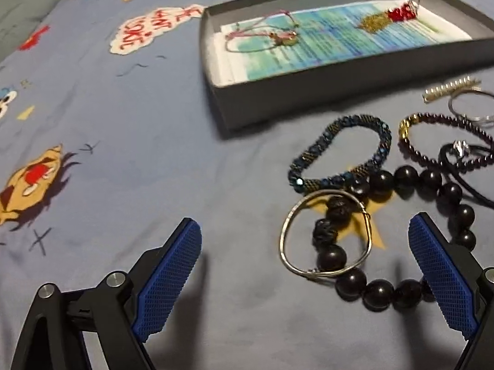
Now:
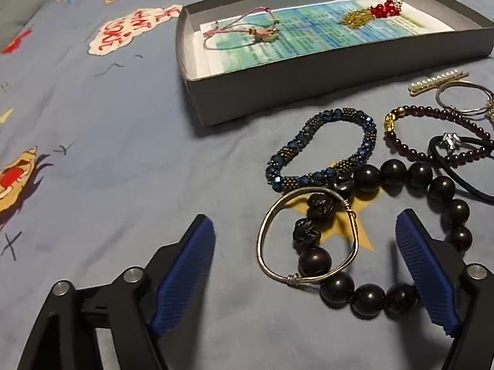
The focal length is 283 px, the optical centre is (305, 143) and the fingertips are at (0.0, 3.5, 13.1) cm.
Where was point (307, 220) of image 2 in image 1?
[326, 220]
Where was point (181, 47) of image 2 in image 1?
[204, 49]
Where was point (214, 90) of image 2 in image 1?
[238, 95]
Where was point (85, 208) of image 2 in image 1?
[115, 206]
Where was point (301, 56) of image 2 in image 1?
[322, 62]
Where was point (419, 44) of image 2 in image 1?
[434, 52]
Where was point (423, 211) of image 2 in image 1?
[433, 215]
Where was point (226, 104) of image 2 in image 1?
[250, 108]
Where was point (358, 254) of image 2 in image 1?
[371, 252]
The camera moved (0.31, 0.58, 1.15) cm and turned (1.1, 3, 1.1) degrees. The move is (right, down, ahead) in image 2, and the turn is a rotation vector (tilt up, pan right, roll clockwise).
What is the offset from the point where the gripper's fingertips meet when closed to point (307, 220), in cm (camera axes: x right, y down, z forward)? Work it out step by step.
Match in image 1: (326, 220)
Lens distortion: small
Corrected for the turn = (326, 220) rotated by (-1.1, -3, -1.1) degrees = (313, 225)
Parallax in x = 313 - 307 = 6 px, too small to triangulate
Depth by eye ≈ 12.6 cm
Right of the camera = (x - centre x) × depth / focal length = (307 - 305) × 12.6 / 283 = 0.1 cm
Down from the camera = (y - centre y) × depth / focal length = (220 - 143) × 12.6 / 283 = 3.4 cm
Offset = (right, down, depth) - fingertips = (0.1, 3.4, 12.6) - (0.0, 3.5, 13.1) = (0.1, -0.1, -0.5) cm
If I closed now, would that point be between the fingertips? yes
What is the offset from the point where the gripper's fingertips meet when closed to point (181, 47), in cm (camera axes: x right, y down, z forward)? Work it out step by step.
Match in image 1: (204, 49)
Lens distortion: too large to triangulate
Depth by eye ≈ 20.9 cm
Right of the camera ≈ -10.4 cm
Down from the camera ≈ -8.0 cm
Offset = (right, down, depth) - fingertips = (-10.4, -8.0, 20.9) - (0.0, 3.5, 13.1) = (-10.4, -11.5, 7.8) cm
If I closed now, would that point be between the fingertips? no
